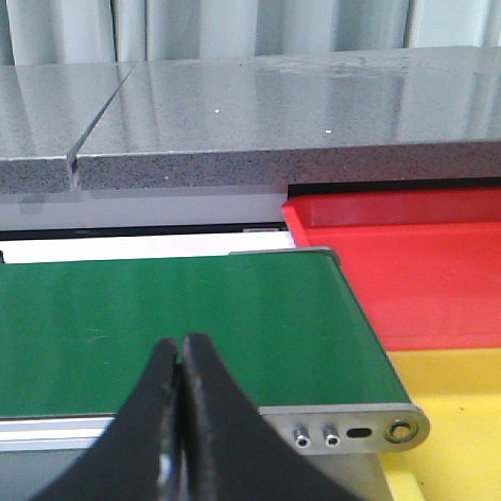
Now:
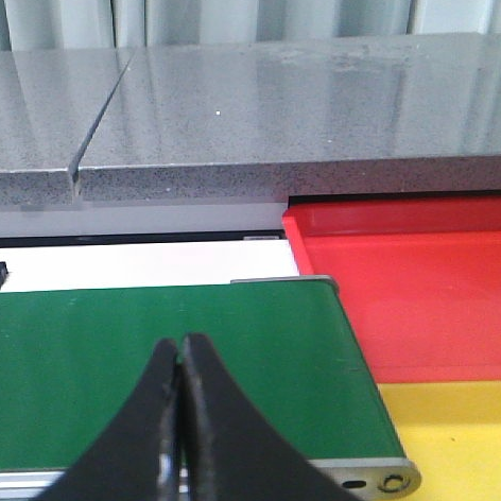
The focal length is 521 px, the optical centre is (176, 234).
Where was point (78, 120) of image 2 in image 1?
[77, 118]
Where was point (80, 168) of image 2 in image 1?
[78, 156]
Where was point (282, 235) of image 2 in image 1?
[282, 226]
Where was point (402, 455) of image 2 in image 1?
[409, 402]
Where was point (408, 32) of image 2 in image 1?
[404, 46]
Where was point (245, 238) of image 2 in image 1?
[245, 230]
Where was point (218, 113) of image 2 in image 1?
[217, 111]
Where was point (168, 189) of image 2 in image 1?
[166, 177]
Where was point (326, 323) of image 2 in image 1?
[327, 288]
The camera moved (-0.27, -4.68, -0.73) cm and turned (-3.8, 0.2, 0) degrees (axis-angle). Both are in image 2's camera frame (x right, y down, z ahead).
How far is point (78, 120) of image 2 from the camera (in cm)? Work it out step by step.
In image 1: (77, 118)
Lens distortion: small
Without the rotation = (77, 118) rotated by (3.8, -0.2, 0) degrees = (73, 81)
Disparity in y = 81 − 120 = -39 px
Pixels from centre = 81 − 234 = -153 px
Depth = (focal length × move down − pixels from centre × move ahead) ÷ disparity = (521 × (-4.68) − (-153) × (-0.73)) ÷ (-39) = (-2438.28 − 111.69) ÷ (-39) = -2549.97 ÷ (-39) = 65.4 cm
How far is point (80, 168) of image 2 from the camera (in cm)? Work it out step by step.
In image 1: (78, 156)
Lens distortion: small
Without the rotation = (78, 156) rotated by (3.8, -0.2, 0) degrees = (75, 120)
Disparity in y = 120 − 168 = -48 px
Pixels from centre = 120 − 234 = -114 px
Depth = (focal length × move down − pixels from centre × move ahead) ÷ disparity = (521 × (-4.68) − (-114) × (-0.73)) ÷ (-48) = (-2438.28 − 83.22) ÷ (-48) = -2521.5 ÷ (-48) = 52.5 cm
